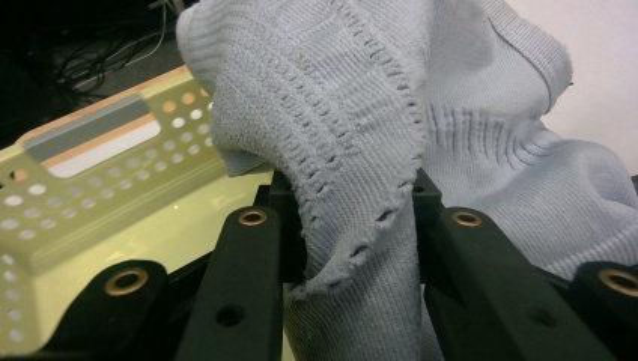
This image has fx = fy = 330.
- what is distance of pixel x=173, y=244 to the camera
In inches, please. Roughly is fine. Return JSON.
- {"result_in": 10}
- What depth does the camera see pixel x=298, y=122 at, in inches? Roughly is fine. Return JSON.
- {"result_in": 3}
- Which would the camera see as farther away: the basket wall at x=83, y=196 or pixel x=26, y=124? Return JSON.
- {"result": "pixel x=26, y=124"}
